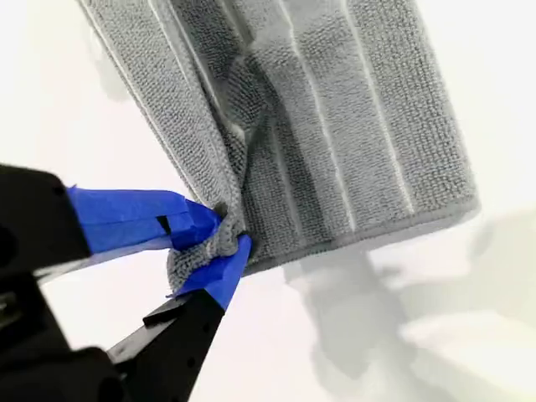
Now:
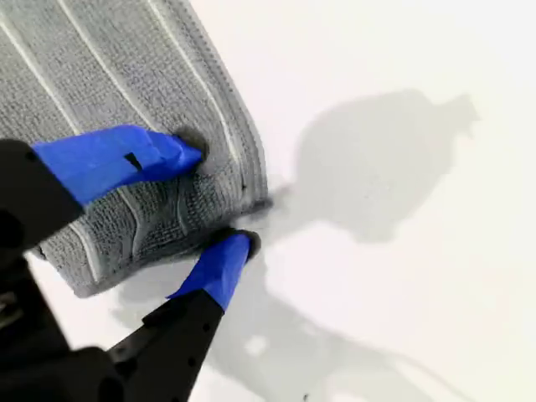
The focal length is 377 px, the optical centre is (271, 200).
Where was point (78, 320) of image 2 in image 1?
[279, 300]
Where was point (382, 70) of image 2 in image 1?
out of view
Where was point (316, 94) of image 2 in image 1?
[520, 61]
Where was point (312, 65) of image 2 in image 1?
[515, 35]
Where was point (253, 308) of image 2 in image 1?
[451, 303]
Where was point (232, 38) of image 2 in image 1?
[438, 22]
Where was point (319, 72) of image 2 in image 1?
[523, 40]
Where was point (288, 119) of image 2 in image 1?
[492, 89]
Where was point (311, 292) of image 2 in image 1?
[523, 281]
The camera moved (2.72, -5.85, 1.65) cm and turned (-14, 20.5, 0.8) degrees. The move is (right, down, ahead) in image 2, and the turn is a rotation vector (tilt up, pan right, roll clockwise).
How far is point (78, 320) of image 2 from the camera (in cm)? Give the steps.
In image 1: (279, 300)
Lens distortion: small
Corrected for the turn = (279, 300) rotated by (14, -20.5, -0.8) degrees = (141, 208)
Parallax in y = 208 - 320 = -112 px
Pixels from centre = 208 - 200 = 8 px
Depth = (focal length · move down - pixels from centre · move ahead) / parallax = (377 · (-5.85) - 8 · 1.65) / (-112) = (-2205.45 - 13.2) / (-112) = -2218.65 / (-112) = 19.8 cm
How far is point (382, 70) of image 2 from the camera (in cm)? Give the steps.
In image 1: out of view, so can't triangulate
Depth ≈ 14.1 cm
